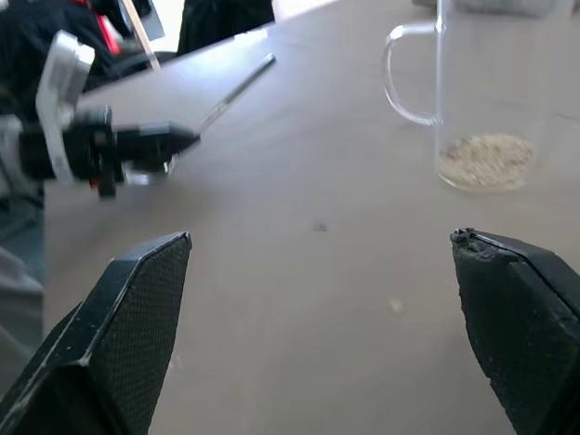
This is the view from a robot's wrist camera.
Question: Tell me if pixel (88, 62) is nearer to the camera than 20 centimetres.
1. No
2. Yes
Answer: 1.

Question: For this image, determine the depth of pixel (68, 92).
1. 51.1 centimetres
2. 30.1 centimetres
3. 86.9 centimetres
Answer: 2.

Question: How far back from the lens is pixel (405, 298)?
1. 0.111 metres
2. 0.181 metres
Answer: 2.

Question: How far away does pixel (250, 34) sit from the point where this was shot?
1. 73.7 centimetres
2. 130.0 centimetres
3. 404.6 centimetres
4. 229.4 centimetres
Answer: 1.

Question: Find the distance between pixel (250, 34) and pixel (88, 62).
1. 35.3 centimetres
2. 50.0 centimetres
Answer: 2.

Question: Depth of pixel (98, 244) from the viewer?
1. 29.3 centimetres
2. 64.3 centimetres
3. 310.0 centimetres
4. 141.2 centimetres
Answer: 1.

